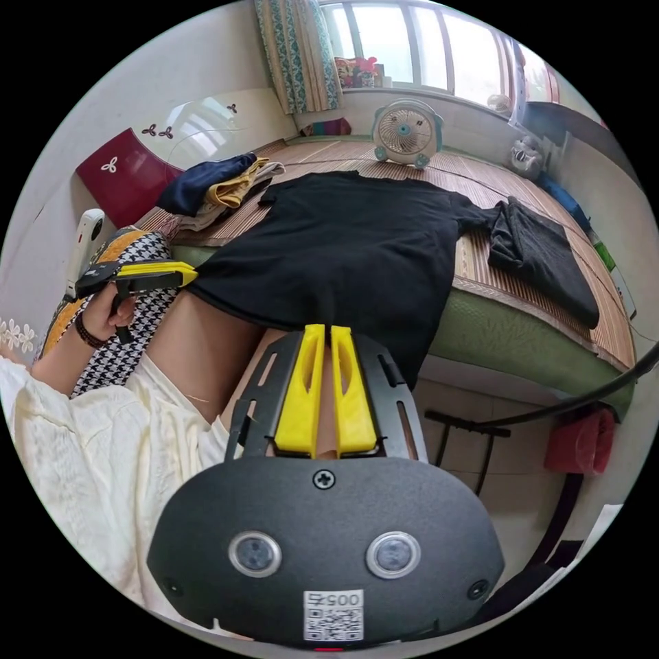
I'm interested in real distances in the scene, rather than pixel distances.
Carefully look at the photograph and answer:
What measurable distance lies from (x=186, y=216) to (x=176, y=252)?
0.166 m

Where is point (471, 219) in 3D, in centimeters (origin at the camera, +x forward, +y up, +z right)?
(43.6, 34.7, 42.7)

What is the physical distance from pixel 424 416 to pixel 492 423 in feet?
1.072

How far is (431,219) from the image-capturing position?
434 mm

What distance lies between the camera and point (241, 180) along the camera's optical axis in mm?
593

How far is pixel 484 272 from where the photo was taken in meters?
0.371

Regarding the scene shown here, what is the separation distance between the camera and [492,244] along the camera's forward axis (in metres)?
0.374

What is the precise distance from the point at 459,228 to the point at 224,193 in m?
0.835

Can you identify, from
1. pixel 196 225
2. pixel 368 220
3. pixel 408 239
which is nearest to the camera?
pixel 408 239

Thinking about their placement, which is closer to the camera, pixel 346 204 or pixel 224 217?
pixel 346 204

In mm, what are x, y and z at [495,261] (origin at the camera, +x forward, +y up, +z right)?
(360, 178, 413)

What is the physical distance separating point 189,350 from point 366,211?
21.88 inches

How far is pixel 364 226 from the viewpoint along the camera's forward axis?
43.4 centimetres

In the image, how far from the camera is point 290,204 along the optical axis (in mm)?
539

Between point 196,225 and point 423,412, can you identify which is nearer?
point 196,225

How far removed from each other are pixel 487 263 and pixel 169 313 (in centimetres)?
76.5

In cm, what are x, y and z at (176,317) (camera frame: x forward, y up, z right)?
(31.9, 3.1, -32.2)

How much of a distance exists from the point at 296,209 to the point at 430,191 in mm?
463

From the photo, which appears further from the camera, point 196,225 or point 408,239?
point 196,225

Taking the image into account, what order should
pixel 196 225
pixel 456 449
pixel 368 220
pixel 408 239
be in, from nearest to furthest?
pixel 408 239 < pixel 368 220 < pixel 196 225 < pixel 456 449

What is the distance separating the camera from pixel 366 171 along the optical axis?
726 mm

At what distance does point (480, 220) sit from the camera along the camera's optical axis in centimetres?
42.9

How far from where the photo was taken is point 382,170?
725 mm
